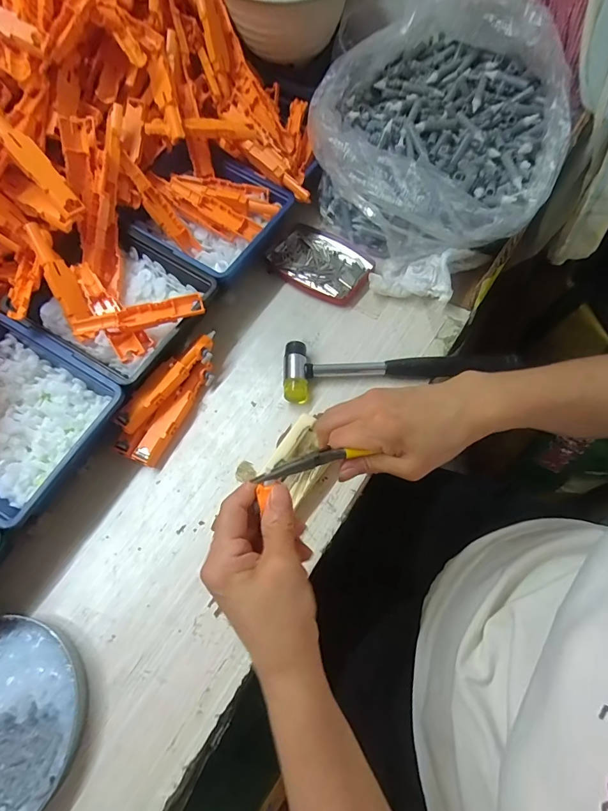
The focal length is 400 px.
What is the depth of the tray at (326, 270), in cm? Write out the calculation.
Opposite edges: (276, 244), (361, 291)
True size ≈ 11.6 cm
Size in the image = √((361 - 276)² + (291 - 244)²) = 97 px
Distance = focal length · true size / size in the image = 400 · 11.6 / 97 = 47.8 cm
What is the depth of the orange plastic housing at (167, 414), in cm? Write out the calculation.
Opposite edges: (210, 361), (142, 463)
True size ≈ 12.3 cm
Size in the image = √((210 - 142)² + (463 - 361)²) = 123 px
Distance = focal length · true size / size in the image = 400 · 12.3 / 123 = 40.0 cm
